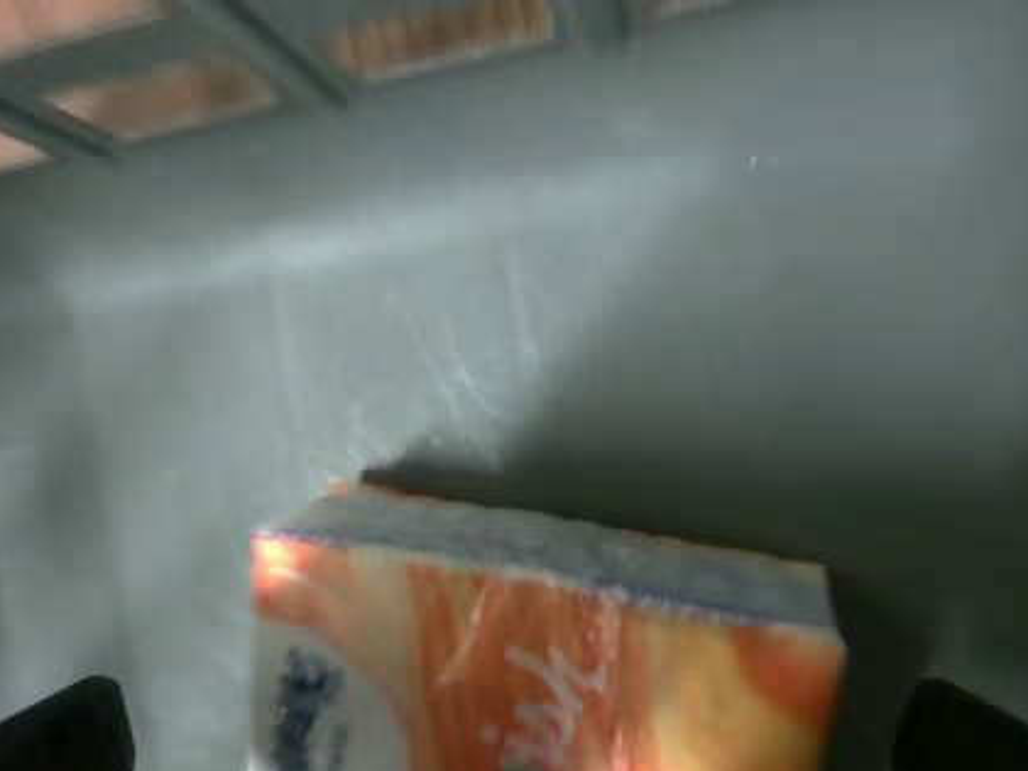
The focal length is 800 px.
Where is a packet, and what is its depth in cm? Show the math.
Position in the image: (544, 696)
Endpoints: (253, 686), (835, 686)
Size in pixels = 835 - 253 = 582 px
Physical size ≈ 7.0 cm
Distance = focal length · physical size / size in pixels = 800 · 7.0 / 582 = 9.6 cm
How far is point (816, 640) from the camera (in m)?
0.087
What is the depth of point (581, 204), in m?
0.111
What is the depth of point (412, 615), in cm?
9.7
